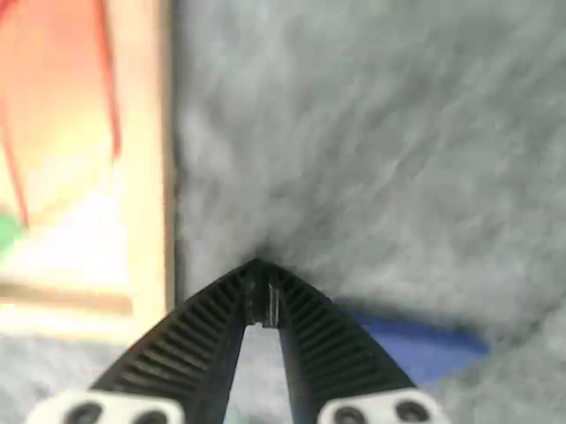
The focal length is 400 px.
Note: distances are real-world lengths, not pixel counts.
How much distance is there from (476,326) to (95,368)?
129 millimetres

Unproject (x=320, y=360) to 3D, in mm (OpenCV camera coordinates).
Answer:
(9, 34, 88)

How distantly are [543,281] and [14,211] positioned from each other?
0.15 metres

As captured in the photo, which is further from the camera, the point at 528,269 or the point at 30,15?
the point at 528,269

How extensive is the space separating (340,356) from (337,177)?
0.04 m

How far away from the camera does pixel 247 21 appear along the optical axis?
0.290 feet

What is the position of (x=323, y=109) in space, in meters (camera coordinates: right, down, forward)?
(0.011, -0.024, 0.096)

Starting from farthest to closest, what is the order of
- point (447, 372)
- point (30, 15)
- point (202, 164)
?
point (447, 372) → point (202, 164) → point (30, 15)

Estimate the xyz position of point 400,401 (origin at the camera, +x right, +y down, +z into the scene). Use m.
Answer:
(0.023, 0.036, 0.075)

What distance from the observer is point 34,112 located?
9.3 cm

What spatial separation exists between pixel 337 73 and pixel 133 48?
1.76 inches

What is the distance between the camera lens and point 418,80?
9.2 centimetres

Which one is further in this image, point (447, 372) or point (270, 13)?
point (447, 372)

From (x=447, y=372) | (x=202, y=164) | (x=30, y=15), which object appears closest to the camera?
(x=30, y=15)

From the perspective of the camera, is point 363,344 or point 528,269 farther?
point 528,269

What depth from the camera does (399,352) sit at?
0.400 feet

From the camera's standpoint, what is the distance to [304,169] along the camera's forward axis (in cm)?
10.4

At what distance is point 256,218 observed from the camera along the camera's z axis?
0.11m

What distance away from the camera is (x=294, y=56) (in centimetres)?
9.1

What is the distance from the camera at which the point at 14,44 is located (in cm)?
8.5

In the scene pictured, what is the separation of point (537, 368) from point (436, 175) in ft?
0.26

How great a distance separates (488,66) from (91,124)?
0.09 metres

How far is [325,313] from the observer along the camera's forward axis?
0.338ft
